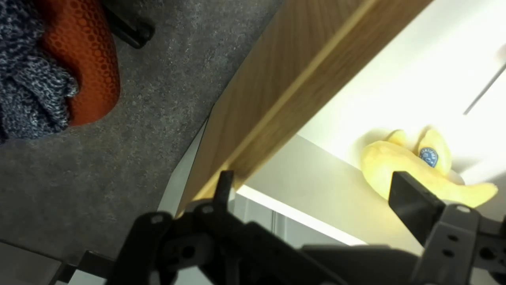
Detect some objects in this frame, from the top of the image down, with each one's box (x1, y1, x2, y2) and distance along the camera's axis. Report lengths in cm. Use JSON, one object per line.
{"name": "gray knitted sweater", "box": [0, 0, 78, 144], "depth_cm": 58.3}
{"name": "orange chair", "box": [34, 0, 153, 126], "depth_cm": 55.1}
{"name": "yellow plush banana", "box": [418, 129, 452, 177], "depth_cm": 28.0}
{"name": "yellow plush banana", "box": [386, 130, 407, 146], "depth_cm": 29.1}

